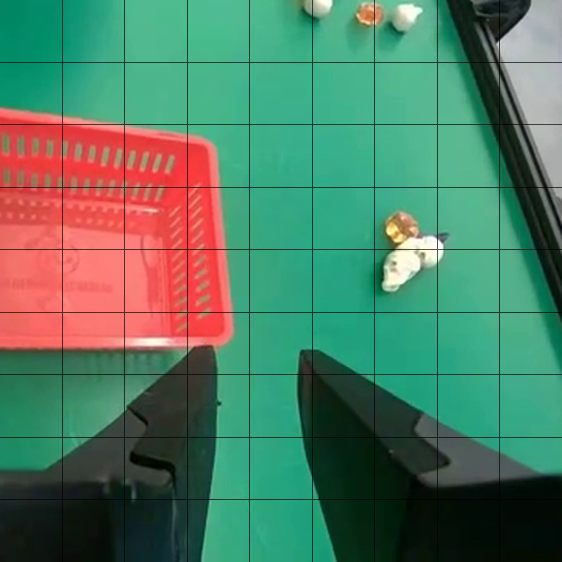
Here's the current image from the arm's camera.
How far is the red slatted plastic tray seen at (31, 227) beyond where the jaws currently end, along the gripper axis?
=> 18 centimetres
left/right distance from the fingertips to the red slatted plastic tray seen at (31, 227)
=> left 11 centimetres
